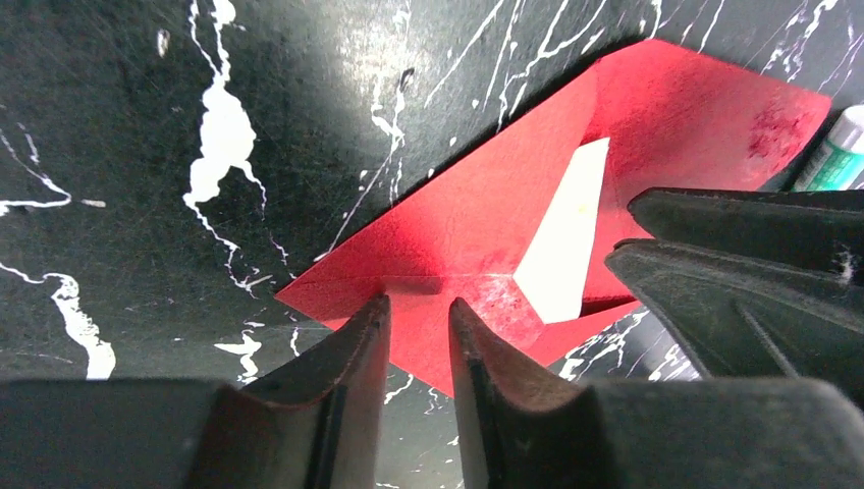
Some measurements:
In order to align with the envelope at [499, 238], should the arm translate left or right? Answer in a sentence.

From the hand's current position, the envelope at [499, 238] is to the right.

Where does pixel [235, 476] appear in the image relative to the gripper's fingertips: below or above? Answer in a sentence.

In the image, pixel [235, 476] is below the gripper's fingertips.

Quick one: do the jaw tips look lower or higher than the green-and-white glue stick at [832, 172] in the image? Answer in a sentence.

The jaw tips are lower in the image.

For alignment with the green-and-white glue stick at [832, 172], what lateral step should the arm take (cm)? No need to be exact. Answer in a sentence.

Centering the tool tip on the green-and-white glue stick at [832, 172] calls for a sideways translation of 20 cm to the right.

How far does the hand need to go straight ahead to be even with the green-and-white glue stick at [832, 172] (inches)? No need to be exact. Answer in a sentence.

For the fingertips to be even with the green-and-white glue stick at [832, 172], the arm must advance 3 in.

